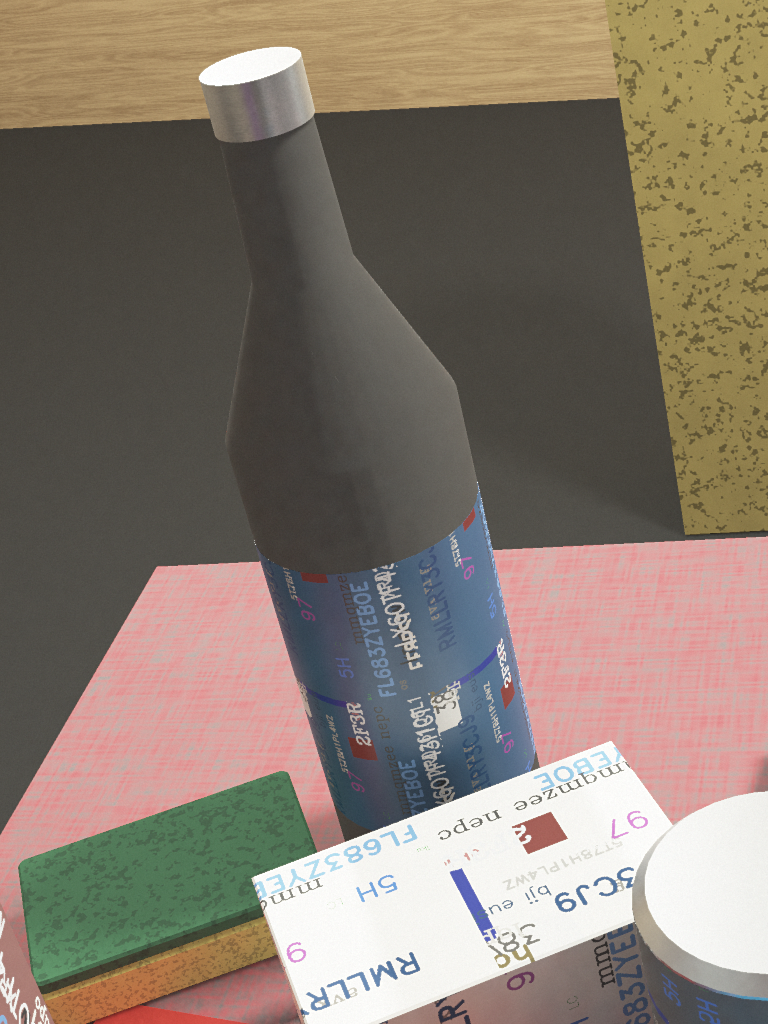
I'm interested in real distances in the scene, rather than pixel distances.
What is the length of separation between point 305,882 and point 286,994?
0.071 m

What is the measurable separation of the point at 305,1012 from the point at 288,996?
100mm

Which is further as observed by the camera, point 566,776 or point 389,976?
point 566,776

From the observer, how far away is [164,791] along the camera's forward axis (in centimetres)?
71.7

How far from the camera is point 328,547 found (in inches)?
21.33

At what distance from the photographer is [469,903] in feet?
1.748

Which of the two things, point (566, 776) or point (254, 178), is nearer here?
point (254, 178)

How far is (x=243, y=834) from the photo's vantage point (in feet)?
2.111

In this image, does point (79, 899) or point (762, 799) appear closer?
point (762, 799)

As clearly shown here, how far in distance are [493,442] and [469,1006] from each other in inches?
83.52

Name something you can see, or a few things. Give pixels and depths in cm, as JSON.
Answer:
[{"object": "sponge", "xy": [158, 899], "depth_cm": 62.3}]

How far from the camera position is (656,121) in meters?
1.991

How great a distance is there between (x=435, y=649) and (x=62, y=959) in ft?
0.574

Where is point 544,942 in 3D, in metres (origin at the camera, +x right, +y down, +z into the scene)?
(0.047, 0.126, 0.513)

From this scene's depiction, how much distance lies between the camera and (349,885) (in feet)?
1.807

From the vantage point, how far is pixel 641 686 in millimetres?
709

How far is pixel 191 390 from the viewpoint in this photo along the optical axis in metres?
2.987

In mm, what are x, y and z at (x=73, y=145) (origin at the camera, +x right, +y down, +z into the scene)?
(-765, -903, 4316)
